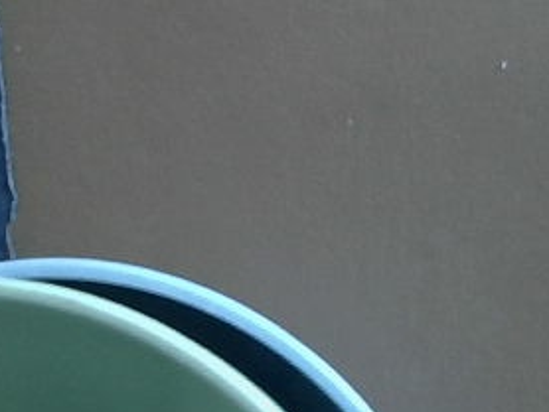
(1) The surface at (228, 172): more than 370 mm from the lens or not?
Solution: no
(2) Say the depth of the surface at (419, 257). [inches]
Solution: 8.4 in, roughly.
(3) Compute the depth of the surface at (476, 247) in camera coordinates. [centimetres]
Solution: Estimated at 21.3 cm.
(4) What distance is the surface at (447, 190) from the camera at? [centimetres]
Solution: Roughly 21.4 cm.
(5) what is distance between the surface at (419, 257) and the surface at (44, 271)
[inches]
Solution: My estimate is 3.6 in.
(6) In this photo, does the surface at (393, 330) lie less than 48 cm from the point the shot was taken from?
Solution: yes
